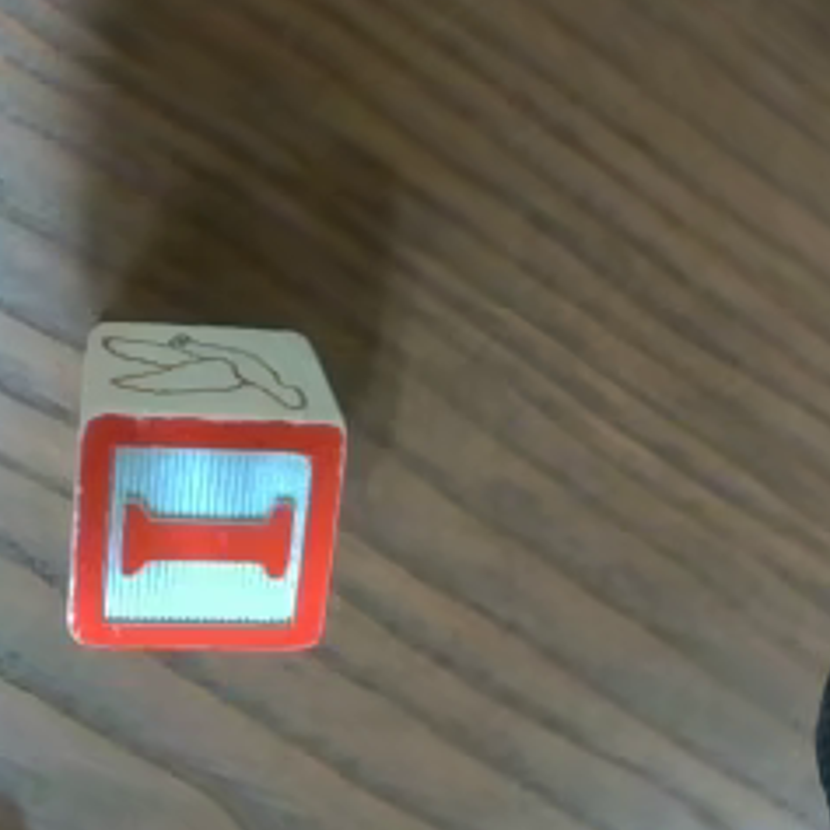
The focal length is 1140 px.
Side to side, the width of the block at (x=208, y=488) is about 2.9 cm.
